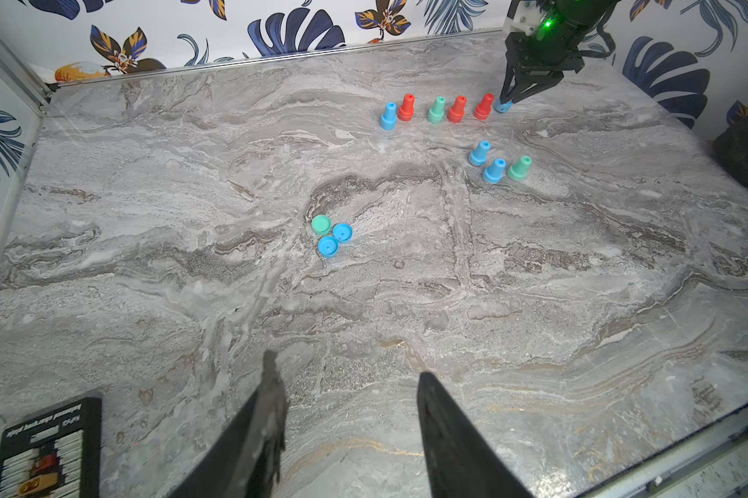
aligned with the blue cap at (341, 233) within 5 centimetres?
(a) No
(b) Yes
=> a
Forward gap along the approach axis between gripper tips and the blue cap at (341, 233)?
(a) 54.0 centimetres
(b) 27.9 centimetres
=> b
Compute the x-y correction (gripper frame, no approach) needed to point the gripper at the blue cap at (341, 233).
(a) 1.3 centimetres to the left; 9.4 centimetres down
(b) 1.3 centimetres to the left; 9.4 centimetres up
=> a
